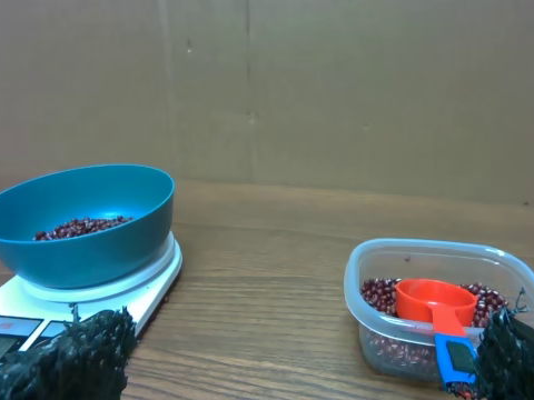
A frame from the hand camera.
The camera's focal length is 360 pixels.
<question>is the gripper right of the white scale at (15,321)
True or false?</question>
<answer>True</answer>
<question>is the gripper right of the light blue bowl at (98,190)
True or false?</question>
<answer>True</answer>
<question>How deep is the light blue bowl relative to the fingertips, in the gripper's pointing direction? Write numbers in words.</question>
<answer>Three hundred thirteen millimetres</answer>
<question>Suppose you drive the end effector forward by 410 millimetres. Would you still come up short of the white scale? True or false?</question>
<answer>False</answer>
